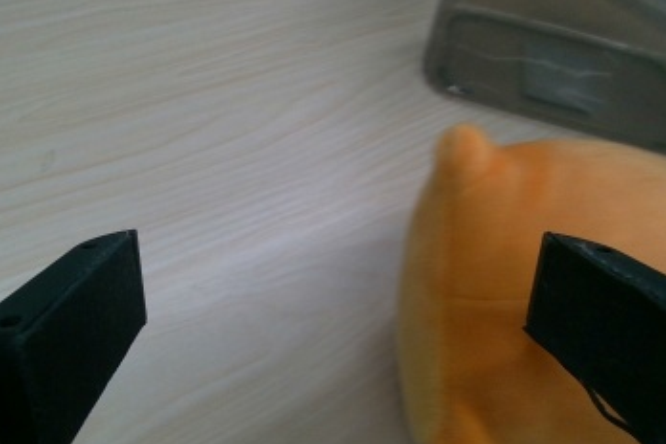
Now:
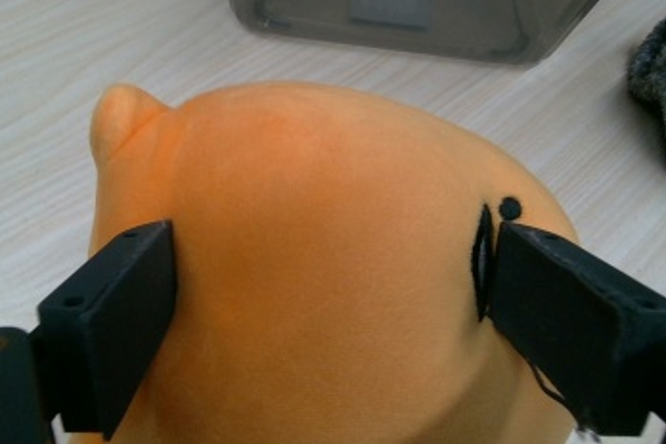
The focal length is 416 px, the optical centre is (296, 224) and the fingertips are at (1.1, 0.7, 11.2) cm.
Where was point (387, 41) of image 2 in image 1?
[560, 119]
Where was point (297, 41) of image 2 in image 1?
[478, 106]
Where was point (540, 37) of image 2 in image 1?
out of view
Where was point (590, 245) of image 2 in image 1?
out of view
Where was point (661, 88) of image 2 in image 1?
out of view
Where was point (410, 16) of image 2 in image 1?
[577, 101]
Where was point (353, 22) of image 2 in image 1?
[526, 98]
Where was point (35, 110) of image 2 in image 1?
[258, 128]
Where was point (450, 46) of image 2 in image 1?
[617, 133]
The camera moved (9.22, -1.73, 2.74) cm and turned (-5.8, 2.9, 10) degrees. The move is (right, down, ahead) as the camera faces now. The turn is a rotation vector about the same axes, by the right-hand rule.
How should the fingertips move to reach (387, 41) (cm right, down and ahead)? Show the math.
Match in image 1: (560, 119)
Lens distortion: small
With the camera's turn undone = (560, 119) rotated by (5.8, -2.9, -10) degrees = (515, 33)
Parallax in x = 515 - 387 = 128 px
Pixels from centre = 515 - 296 = 219 px
Depth = (focal length * move right - pixels from centre * move ahead) / parallax = (416 * 9.22 - 219 * 2.74) / 128 = (3835.52 - 600.06) / 128 = 3235.46 / 128 = 25.3 cm
Right of the camera: about 5.6 cm
Down from the camera: about -11.3 cm
Offset = (right, down, depth) - fingertips = (5.6, -11.3, 25.3) - (1.1, 0.7, 11.2) = (4.5, -12.0, 14.1) cm
Would the fingertips close on that exact spot? no
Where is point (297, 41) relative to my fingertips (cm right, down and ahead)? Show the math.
Match in image 1: (478, 106)
Lens distortion: small
With the camera's turn undone = (478, 106) rotated by (5.8, -2.9, -10) degrees = (433, 33)
Parallax in x = 433 - 297 = 136 px
Pixels from centre = 433 - 296 = 137 px
Depth = (focal length * move right - pixels from centre * move ahead) / parallax = (416 * 9.22 - 137 * 2.74) / 136 = (3835.52 - 375.38) / 136 = 3460.14 / 136 = 25.4 cm
Right of the camera = (x - centre x) * depth / focal length = (297 - 296) * 25.4 / 416 = 0.1 cm
Down from the camera = (y - centre y) * depth / focal length = (41 - 224) * 25.4 / 416 = -11.2 cm
Offset = (right, down, depth) - fingertips = (0.1, -11.2, 25.4) - (1.1, 0.7, 11.2) = (-1.0, -11.9, 14.2) cm
Would the fingertips close on that exact spot? no
